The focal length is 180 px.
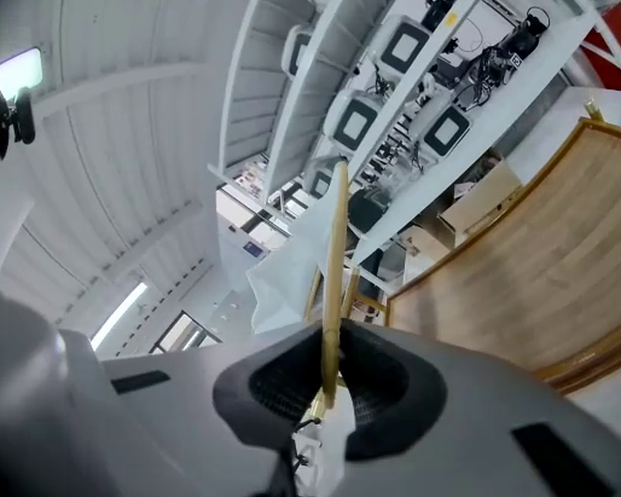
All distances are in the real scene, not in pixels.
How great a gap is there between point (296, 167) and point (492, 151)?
4.458ft

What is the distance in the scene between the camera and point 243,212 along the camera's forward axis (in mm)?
5389

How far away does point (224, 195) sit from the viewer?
542.9 cm

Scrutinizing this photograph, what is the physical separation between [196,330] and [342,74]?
466.3 cm

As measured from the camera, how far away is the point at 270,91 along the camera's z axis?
3.514 feet

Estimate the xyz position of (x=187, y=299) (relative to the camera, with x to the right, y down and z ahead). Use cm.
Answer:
(-260.4, 109.7, 354.7)

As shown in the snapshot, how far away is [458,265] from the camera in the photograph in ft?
1.03

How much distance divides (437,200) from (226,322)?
12.199 ft

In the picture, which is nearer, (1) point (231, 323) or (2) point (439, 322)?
(2) point (439, 322)

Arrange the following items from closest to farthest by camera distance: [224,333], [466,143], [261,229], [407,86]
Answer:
[407,86] → [466,143] → [224,333] → [261,229]

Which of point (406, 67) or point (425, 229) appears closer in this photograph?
point (406, 67)

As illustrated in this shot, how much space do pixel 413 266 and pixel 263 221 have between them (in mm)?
4804

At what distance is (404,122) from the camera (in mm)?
3294

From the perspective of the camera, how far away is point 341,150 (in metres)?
0.88

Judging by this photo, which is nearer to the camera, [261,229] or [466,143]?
[466,143]

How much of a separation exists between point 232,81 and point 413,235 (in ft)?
4.53

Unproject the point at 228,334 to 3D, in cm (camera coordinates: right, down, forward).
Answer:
(-151.9, 158.4, 316.8)

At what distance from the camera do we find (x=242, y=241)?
15.272 ft

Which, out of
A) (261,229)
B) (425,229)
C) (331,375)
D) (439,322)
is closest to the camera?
(331,375)

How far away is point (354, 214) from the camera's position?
1306 mm

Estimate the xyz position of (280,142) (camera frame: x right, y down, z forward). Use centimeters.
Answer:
(-17.1, -56.6, 88.9)

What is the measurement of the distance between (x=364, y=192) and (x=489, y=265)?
1.05 meters

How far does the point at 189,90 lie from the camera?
1.31 meters
